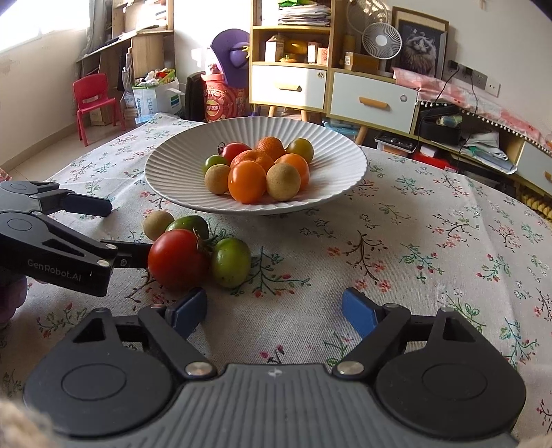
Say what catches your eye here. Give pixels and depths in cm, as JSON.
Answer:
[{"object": "red tomato", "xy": [178, 258], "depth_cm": 14.6}, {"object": "white bowl", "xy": [173, 162], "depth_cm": 24.0}, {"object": "red drum", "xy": [221, 100], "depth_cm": 124.2}]

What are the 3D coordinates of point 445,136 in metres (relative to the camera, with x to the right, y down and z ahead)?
(0.715, -0.405, 0.836)

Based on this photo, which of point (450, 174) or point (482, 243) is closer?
point (482, 243)

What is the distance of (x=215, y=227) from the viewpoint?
21.0 cm

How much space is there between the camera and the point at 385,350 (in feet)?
0.207

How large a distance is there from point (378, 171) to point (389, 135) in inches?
35.21

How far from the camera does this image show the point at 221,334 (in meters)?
0.137

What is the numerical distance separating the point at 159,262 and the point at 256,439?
0.428ft

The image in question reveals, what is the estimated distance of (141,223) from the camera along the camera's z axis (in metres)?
0.217

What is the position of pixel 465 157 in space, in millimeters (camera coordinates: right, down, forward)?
(837, -337, 851)

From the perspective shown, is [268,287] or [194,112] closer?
[268,287]

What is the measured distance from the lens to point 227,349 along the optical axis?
13.0 cm

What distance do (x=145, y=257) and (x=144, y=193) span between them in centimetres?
12.0

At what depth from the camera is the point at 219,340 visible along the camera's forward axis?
13.5 centimetres

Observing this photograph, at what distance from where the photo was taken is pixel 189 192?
0.204m

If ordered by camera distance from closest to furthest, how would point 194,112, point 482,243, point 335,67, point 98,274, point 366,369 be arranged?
1. point 366,369
2. point 98,274
3. point 482,243
4. point 335,67
5. point 194,112

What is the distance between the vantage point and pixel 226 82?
1.149 metres

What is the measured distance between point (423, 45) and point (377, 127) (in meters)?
0.544
